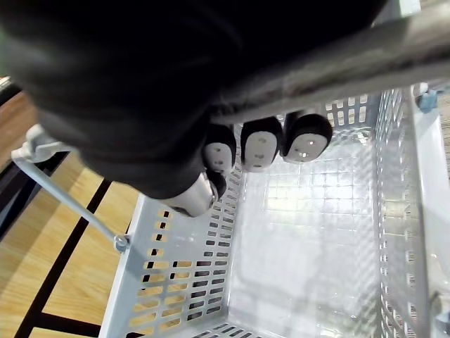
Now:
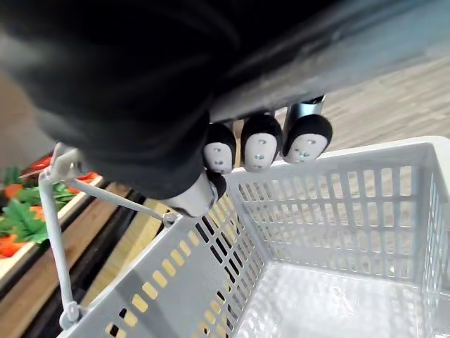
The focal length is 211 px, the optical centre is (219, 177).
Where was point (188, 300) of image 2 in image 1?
hidden
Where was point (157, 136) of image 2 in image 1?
on the gripper
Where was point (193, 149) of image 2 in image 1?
on the gripper
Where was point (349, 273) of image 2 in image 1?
[324, 163]
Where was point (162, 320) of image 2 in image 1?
hidden
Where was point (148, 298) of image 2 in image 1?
hidden
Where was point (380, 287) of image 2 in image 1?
[346, 174]
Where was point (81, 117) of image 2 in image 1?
on the gripper
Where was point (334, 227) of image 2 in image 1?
hidden
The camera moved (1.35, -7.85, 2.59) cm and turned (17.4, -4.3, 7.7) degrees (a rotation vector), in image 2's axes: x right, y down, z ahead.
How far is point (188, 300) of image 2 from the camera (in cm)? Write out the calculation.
Match in image 1: hidden, so can't triangulate
Depth by eye ≈ 23.6 cm
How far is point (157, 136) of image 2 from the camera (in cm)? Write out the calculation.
Match in image 1: it moves with the camera, so can't triangulate
Depth by eye ≈ 6.1 cm
